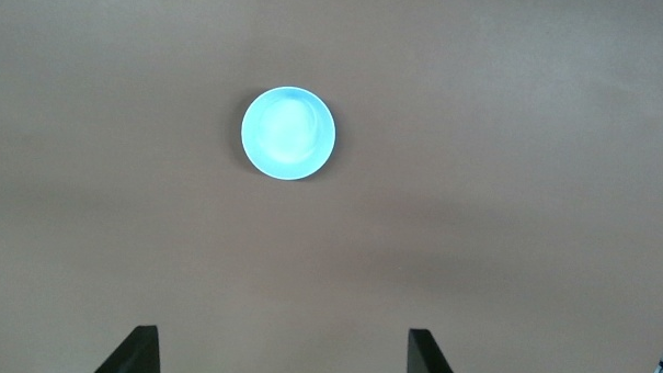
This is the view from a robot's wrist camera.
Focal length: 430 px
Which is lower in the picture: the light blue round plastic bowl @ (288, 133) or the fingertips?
The fingertips.
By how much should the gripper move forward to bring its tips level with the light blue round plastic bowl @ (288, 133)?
432 millimeters.
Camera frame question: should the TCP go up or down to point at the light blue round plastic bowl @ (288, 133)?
Up.
